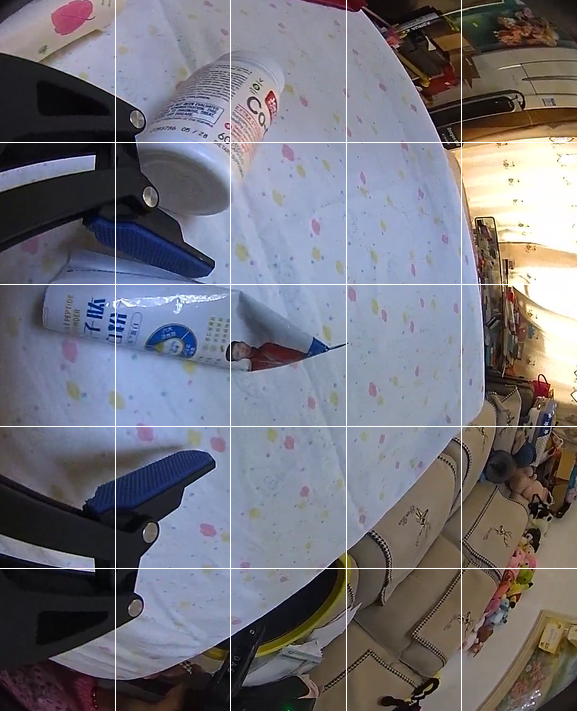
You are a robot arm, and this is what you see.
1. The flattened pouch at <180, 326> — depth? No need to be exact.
11 centimetres
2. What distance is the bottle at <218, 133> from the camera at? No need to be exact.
7 centimetres
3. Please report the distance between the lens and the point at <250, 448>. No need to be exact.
15 centimetres
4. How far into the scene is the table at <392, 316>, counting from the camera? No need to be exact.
21 centimetres
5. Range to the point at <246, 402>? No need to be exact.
14 centimetres
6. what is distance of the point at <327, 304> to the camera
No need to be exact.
17 centimetres
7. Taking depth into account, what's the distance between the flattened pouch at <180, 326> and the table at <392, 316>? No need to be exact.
16 centimetres
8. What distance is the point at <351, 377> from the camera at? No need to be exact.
19 centimetres
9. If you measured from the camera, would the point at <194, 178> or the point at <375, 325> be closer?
the point at <194, 178>
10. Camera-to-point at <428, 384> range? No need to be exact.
25 centimetres
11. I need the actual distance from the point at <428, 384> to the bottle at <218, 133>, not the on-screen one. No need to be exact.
26 centimetres
